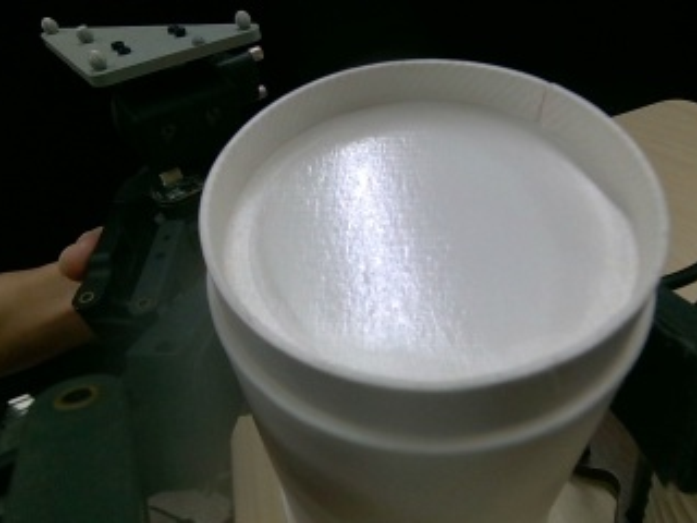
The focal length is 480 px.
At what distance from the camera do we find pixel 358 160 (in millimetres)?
81

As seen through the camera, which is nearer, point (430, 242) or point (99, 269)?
point (430, 242)

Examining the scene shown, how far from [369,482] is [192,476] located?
28 millimetres

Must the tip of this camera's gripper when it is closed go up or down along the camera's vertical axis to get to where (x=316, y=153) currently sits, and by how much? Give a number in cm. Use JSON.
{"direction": "up", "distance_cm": 2.5}

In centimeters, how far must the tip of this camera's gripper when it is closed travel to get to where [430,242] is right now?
4.2

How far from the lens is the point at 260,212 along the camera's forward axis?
7.6cm

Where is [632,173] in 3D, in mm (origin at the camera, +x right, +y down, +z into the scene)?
(44, -14, 70)

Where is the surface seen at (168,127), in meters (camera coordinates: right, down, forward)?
(-0.067, -0.050, 0.182)

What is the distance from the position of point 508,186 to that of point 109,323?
14.0cm

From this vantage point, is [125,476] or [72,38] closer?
[125,476]

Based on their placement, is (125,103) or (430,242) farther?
(125,103)

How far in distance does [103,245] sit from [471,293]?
15.5cm

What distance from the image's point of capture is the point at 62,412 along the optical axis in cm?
6.3

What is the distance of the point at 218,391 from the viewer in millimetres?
76

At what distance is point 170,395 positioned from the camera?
0.068 m

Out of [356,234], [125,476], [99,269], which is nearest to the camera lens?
[125,476]

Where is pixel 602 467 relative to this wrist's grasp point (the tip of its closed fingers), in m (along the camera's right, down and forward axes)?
(0.118, 0.102, 0.128)

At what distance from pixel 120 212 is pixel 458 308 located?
0.543ft

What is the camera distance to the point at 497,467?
60 mm

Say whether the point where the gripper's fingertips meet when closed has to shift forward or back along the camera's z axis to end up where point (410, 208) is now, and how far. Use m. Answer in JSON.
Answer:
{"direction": "back", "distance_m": 0.037}

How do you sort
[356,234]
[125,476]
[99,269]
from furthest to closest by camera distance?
[99,269] > [356,234] > [125,476]

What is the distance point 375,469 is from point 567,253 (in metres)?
0.041

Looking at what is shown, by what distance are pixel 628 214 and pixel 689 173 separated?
491 mm

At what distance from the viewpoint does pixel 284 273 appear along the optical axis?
69mm

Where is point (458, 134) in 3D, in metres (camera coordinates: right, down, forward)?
(0.020, -0.023, 0.084)

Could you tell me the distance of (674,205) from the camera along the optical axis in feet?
1.360

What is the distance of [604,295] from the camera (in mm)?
63
